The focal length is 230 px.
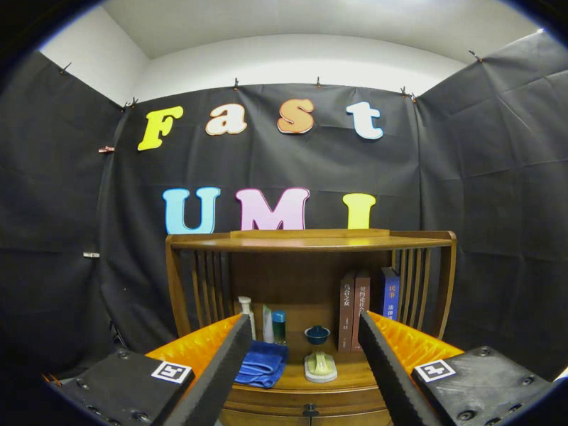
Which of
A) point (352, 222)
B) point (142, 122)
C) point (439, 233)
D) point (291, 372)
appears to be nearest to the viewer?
point (439, 233)

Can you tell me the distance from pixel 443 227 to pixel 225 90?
1495 mm

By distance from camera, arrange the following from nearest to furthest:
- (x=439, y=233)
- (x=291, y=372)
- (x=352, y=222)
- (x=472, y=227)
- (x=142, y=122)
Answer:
(x=439, y=233), (x=291, y=372), (x=472, y=227), (x=352, y=222), (x=142, y=122)

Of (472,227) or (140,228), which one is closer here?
(472,227)

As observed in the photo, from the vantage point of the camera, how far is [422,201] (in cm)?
104.5

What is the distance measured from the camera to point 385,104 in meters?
1.150

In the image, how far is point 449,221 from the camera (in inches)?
35.62

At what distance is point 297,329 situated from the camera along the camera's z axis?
26.90 inches

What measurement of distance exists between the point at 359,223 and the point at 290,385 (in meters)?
0.858

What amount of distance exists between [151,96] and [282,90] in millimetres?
949

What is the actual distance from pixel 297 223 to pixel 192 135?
79.2 centimetres

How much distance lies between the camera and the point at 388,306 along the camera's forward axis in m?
0.493

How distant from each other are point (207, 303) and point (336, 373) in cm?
37.3

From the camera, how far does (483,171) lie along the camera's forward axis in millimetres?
705

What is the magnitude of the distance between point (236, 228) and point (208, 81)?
1.137m

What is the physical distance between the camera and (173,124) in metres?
1.171

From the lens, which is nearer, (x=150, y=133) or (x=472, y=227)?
(x=472, y=227)

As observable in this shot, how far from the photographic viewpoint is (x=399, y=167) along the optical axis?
3.569ft

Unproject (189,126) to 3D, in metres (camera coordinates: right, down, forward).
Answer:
(-0.543, -0.566, 1.164)

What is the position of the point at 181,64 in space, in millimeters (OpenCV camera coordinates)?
(-837, -1329, 1314)

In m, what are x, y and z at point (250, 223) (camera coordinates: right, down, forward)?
(-0.160, 0.055, 1.086)

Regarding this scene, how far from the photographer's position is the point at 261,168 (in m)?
1.114

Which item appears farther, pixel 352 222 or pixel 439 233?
pixel 352 222
